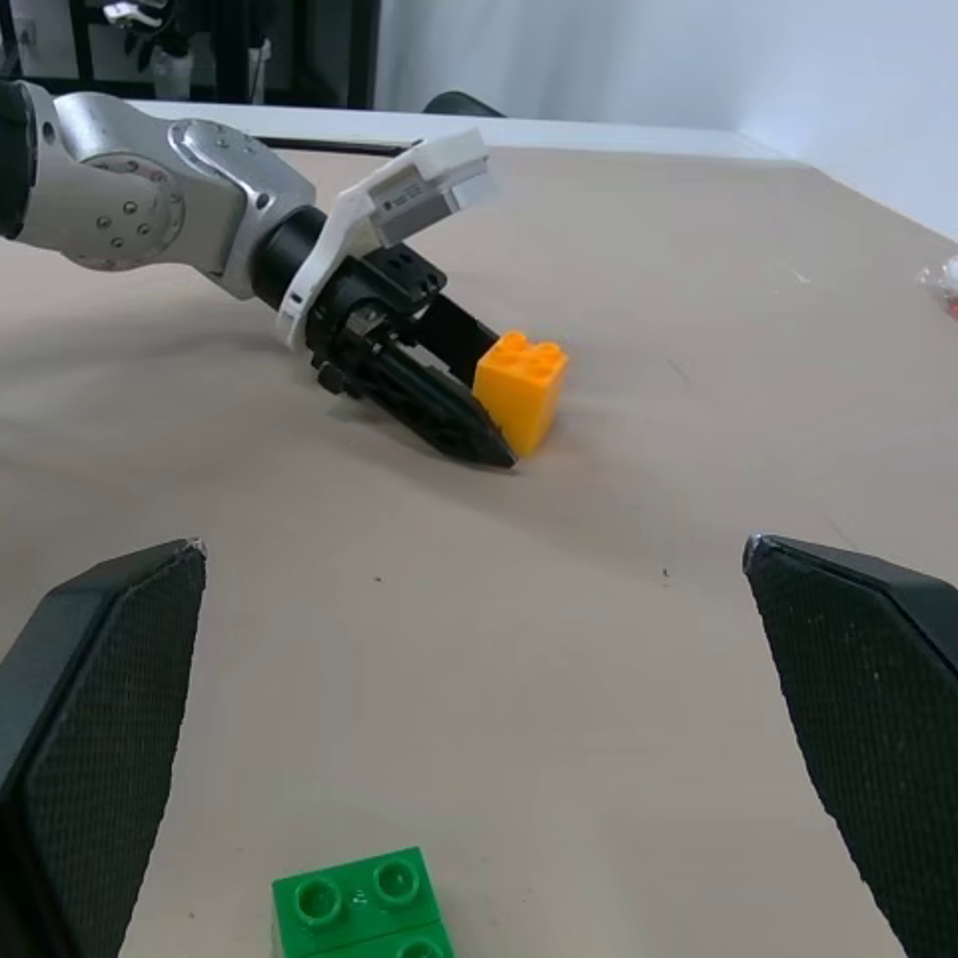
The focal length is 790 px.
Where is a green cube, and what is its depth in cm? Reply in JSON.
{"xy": [374, 903], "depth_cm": 16.5}
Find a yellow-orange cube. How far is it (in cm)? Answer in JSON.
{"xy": [519, 370], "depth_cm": 34.1}
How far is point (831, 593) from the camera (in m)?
0.084
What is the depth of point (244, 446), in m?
0.332
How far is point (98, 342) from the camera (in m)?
0.383
